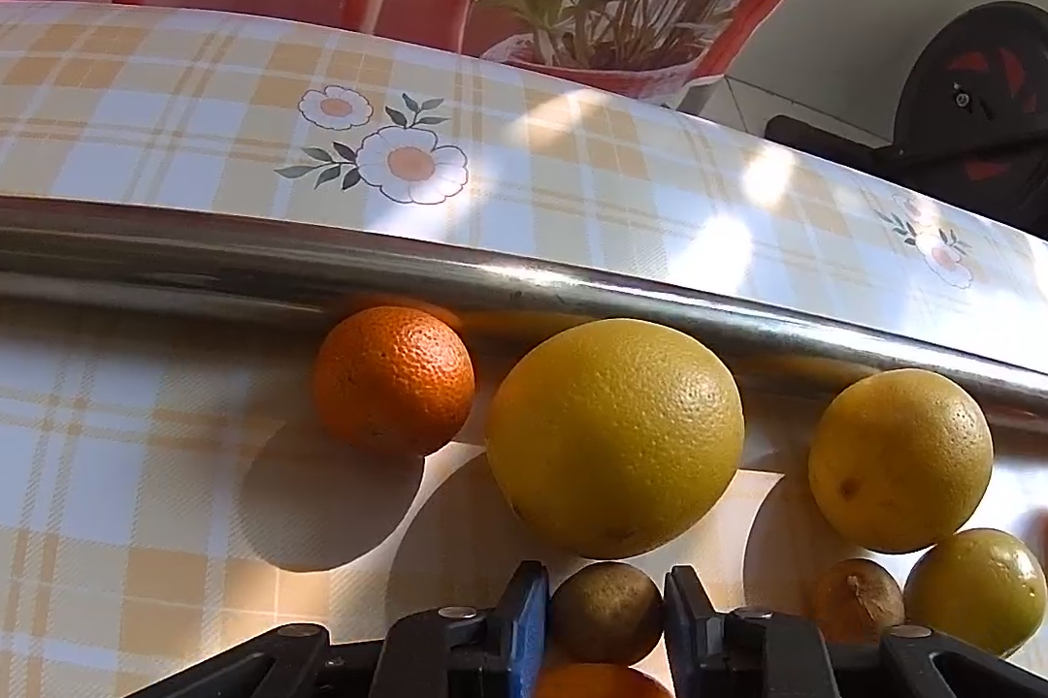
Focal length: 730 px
Should I advise someone starting from the yellow-green fruit at x=617, y=424 to search to the right in the image for the tangerine at x=391, y=371?
no
In the camera image, the yellow-green fruit at x=617, y=424 is present on which side of the tangerine at x=391, y=371: left or right?
right
